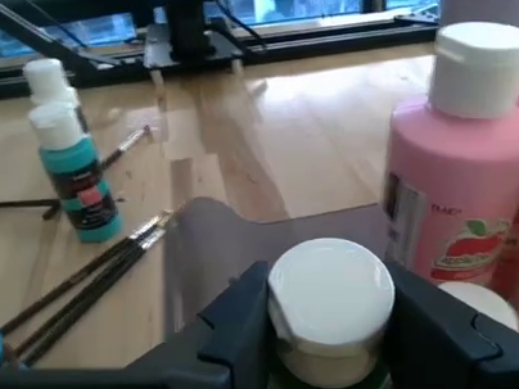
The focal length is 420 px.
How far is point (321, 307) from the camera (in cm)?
8.4
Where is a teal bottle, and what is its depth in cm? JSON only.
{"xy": [68, 153], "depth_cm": 26.5}
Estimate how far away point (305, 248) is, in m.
0.10
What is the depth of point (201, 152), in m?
0.40
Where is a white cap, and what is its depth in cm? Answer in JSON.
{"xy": [482, 49], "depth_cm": 11.4}
